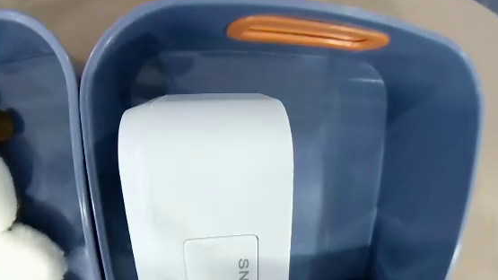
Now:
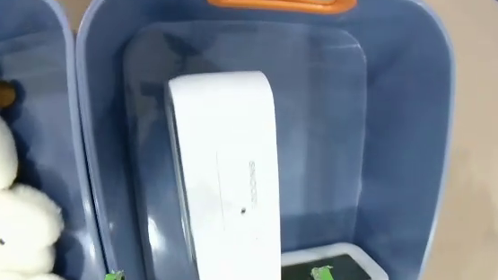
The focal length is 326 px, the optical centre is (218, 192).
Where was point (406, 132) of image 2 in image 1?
[426, 175]
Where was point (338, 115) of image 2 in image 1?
[356, 152]
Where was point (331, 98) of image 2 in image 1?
[350, 134]
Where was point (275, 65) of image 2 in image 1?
[293, 97]
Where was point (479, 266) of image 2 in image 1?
out of view
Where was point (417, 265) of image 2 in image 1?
out of view
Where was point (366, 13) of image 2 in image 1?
[395, 50]
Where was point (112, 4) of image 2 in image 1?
[120, 42]
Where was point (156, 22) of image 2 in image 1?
[167, 52]
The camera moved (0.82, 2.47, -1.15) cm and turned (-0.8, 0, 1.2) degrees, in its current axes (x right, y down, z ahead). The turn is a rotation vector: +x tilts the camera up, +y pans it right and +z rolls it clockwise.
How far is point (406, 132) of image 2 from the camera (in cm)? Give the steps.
Same point in image 1: (426, 175)
Lens distortion: too large to triangulate
Depth by eye ≈ 19.6 cm
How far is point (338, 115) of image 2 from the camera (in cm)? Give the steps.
Same point in image 1: (356, 152)
Lens distortion: too large to triangulate
Depth by eye ≈ 23.2 cm
